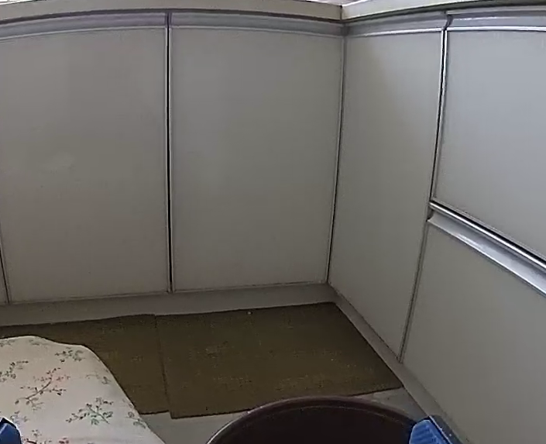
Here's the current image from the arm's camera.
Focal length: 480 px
[request] For this photo, is pixel (355, 182) or pixel (206, 421) closer to the camera? Answer in JSON.
[reply] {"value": "pixel (206, 421)"}
[request] What distance is pixel (171, 227) from the camera at (cm)? Answer in JSON.
[reply] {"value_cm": 107.9}
[request] Distance between pixel (92, 203) and pixel (287, 105) please
Give it in cm. Answer in JSON.
[reply] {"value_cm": 49.0}
